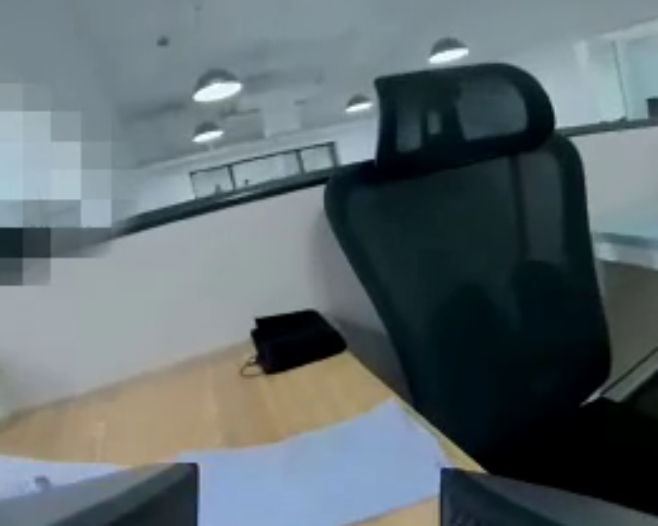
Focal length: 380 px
The vector from the black office chair at pixel (494, 284) to the sleeve at pixel (292, 481) has a length of 47 cm.
From the lens, the sleeve at pixel (292, 481) is about 30 cm away.
Of the point at (565, 302) and the point at (261, 436), the one in front from the camera's view is the point at (261, 436).
The black office chair at pixel (494, 284) lies at roughly 62 cm from the camera.
